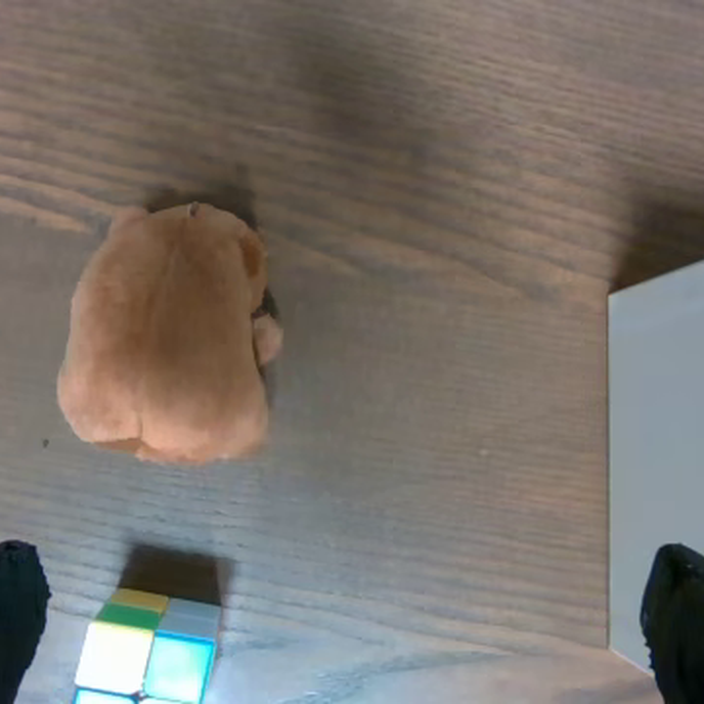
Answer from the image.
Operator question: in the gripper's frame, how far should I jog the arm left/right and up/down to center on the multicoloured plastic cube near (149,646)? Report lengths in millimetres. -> The gripper should go 75 millimetres to the left and 145 millimetres down.
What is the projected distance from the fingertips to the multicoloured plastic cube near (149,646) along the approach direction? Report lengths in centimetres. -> About 10.5 centimetres along the axis.
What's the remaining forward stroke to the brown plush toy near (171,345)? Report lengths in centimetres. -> Approx. 13.8 centimetres.
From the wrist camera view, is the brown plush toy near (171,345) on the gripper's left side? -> Yes
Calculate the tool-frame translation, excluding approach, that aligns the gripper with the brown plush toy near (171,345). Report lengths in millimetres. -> The sideways and vertical offset from the gripper's axis to the brown plush toy near (171,345) is 60 millimetres to the left and 27 millimetres down.
